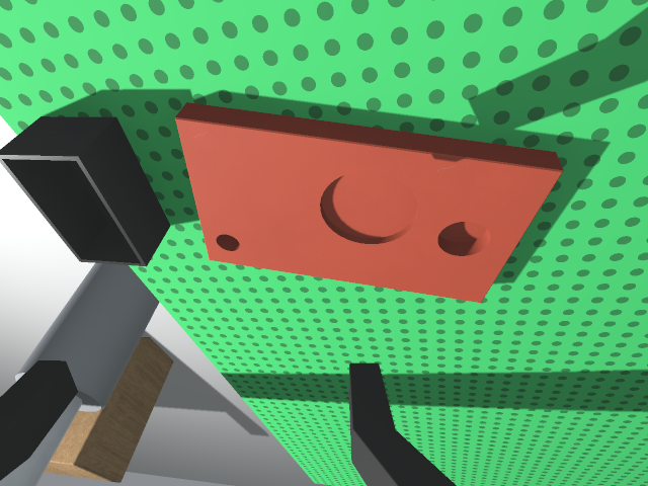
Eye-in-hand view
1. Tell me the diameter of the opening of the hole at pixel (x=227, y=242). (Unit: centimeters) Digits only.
1.2
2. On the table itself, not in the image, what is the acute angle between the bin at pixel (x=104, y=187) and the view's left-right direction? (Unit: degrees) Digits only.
85
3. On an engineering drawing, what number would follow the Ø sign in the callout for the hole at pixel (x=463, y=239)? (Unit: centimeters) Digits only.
2.2
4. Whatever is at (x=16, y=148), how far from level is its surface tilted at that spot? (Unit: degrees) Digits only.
90
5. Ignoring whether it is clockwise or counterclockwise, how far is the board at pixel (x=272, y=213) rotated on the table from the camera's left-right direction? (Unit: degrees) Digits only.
3
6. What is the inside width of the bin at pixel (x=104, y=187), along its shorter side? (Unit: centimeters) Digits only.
3.4
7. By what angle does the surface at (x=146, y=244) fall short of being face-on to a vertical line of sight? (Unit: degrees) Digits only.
90
